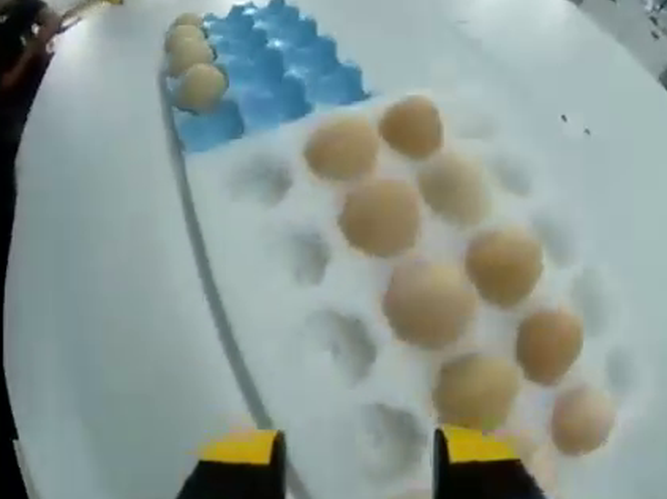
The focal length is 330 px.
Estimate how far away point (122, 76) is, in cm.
25.0
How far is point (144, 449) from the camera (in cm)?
14.3
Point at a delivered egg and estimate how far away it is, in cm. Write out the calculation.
Pixel: (430, 297)
Edges: (388, 290), (471, 317)
Apparent span = sqrt((471 - 388)^2 + (317 - 290)^2) = 87 px
True span ≈ 4.3 cm
Depth = focal length * true span / apparent span = 330 * 4.3 / 87 = 16.3 cm
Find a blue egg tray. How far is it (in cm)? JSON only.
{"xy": [283, 68], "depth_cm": 21.8}
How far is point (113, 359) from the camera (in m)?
0.159
